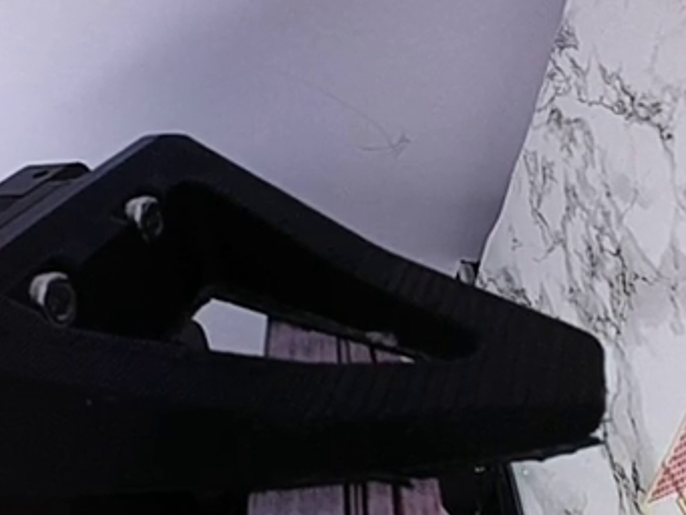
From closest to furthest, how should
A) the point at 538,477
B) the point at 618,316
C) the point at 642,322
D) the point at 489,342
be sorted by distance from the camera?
the point at 489,342 → the point at 642,322 → the point at 618,316 → the point at 538,477

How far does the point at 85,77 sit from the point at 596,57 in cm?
37.1

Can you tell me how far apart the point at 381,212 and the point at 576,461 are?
0.976 ft

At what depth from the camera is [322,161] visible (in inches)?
21.82

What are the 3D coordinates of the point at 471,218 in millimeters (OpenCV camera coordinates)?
(111, -34, 589)

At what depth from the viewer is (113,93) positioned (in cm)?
51.0

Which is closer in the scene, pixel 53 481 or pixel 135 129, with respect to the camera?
pixel 53 481

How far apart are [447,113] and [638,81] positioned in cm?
21.6

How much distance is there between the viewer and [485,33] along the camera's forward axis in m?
0.497

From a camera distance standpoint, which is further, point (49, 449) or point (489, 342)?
point (489, 342)

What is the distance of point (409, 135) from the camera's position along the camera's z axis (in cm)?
54.4

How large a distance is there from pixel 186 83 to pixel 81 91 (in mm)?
85

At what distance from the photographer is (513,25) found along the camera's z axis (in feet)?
1.615

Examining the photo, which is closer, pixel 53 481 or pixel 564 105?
pixel 53 481

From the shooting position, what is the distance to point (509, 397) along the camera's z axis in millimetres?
80

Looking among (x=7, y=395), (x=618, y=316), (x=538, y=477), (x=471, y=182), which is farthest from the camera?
(x=471, y=182)

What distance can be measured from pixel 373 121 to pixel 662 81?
26.6 centimetres

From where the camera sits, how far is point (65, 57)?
490 millimetres

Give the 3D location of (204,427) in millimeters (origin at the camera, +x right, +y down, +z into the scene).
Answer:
(-14, 18, 69)

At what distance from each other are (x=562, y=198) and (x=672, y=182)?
128 mm

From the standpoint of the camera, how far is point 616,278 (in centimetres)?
33.3

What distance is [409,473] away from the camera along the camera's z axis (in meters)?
0.078

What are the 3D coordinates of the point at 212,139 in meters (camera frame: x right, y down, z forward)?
(-0.103, -0.094, 0.538)
